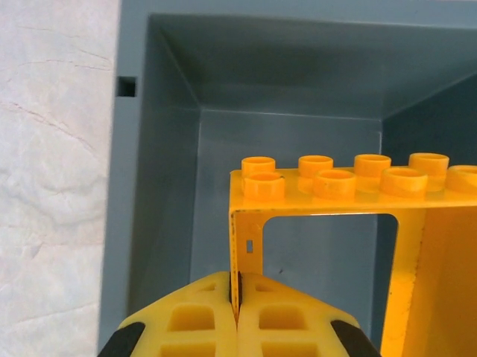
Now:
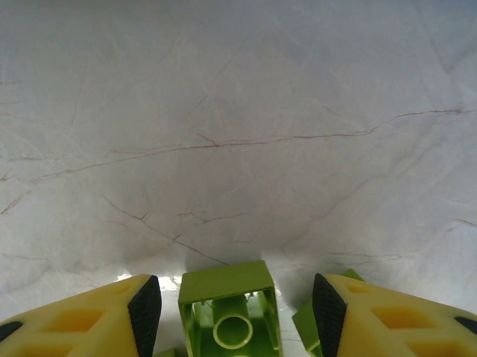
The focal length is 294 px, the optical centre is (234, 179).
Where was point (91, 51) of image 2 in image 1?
out of view
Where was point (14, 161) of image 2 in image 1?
out of view
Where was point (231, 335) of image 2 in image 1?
out of view
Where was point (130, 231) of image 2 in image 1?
out of view
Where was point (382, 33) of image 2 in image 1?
out of view
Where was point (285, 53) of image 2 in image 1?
out of view
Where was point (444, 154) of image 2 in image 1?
out of view
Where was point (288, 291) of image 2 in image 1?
out of view
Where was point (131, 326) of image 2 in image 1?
on the gripper
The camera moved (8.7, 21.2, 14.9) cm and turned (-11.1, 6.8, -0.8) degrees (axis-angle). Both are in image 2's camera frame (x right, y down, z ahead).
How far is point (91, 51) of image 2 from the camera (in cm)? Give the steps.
In image 1: out of view, so can't triangulate
Depth by eye: about 9.8 cm
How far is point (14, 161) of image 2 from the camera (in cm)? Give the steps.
In image 1: out of view, so can't triangulate
Depth by eye: about 10.2 cm
